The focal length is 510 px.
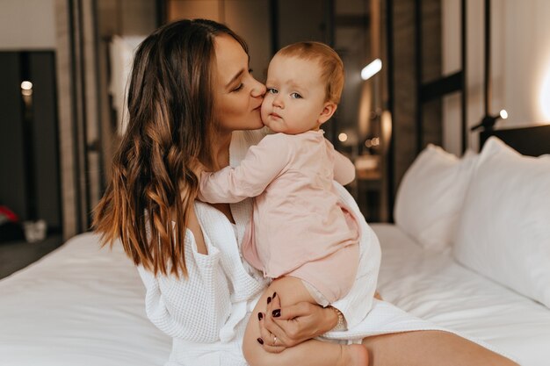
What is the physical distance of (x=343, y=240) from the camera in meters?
1.10

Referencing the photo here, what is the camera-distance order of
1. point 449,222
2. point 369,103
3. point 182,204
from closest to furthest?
1. point 182,204
2. point 449,222
3. point 369,103

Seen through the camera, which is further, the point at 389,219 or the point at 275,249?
the point at 389,219

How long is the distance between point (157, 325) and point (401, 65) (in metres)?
3.31

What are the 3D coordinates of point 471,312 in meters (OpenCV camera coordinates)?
(0.51, 0.34, 1.34)

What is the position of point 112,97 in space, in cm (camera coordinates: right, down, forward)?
(-134, -70, 422)

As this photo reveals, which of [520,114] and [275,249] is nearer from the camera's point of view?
[275,249]

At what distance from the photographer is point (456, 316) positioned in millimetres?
1328

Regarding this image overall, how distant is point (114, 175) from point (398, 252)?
138 centimetres

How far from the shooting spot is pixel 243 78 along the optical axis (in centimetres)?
118

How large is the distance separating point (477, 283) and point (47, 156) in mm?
4214

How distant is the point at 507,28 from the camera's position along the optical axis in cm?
240

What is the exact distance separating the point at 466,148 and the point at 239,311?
6.57ft

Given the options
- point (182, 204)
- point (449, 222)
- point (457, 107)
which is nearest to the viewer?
point (182, 204)

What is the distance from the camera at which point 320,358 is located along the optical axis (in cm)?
101

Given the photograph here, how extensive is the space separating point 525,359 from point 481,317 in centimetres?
22

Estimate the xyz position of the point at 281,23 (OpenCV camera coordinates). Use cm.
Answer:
(5, -129, 415)

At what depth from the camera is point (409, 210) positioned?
8.13 ft

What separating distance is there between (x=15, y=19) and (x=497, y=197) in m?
4.73

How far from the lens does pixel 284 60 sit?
3.78 ft

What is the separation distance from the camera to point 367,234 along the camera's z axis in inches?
47.1

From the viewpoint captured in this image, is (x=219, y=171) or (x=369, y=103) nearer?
(x=219, y=171)

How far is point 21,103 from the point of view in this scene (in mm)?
4691
